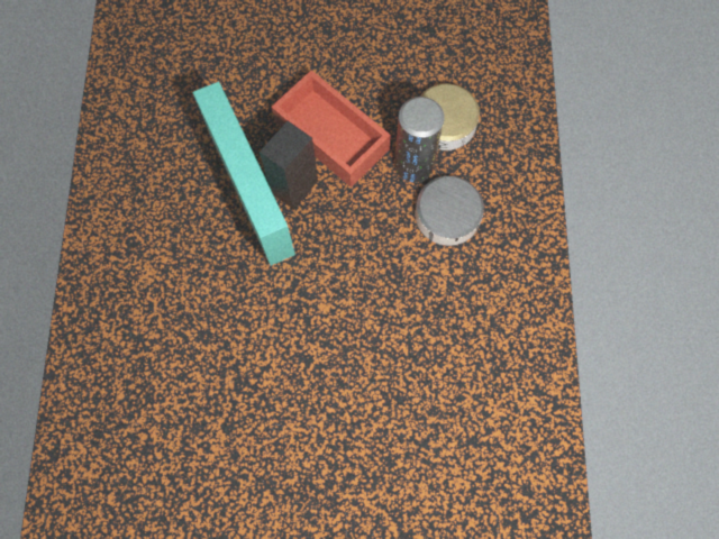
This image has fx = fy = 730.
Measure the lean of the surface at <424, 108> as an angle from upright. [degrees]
90

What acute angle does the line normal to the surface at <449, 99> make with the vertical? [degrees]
0

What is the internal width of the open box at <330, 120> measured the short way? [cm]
6

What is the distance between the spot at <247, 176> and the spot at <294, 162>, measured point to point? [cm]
6

